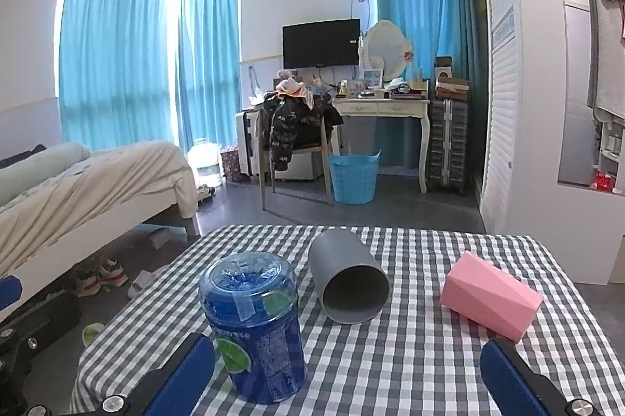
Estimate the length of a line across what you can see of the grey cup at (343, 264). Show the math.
Actual size ≈ 11.2 cm
Opposite edges: (329, 229), (366, 320)
Size in the image = √((366 - 329)² + (320 - 229)²) = 98 px
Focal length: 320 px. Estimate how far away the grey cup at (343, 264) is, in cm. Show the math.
Depth = focal length · actual size / size in the image = 320 · 11.2 / 98 = 36.6 cm
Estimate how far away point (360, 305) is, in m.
0.343
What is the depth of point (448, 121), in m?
2.104
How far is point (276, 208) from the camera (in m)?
2.146
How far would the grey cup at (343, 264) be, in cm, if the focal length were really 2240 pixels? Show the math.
Depth = focal length · actual size / size in the image = 2240 · 11.2 / 98 = 256.0 cm
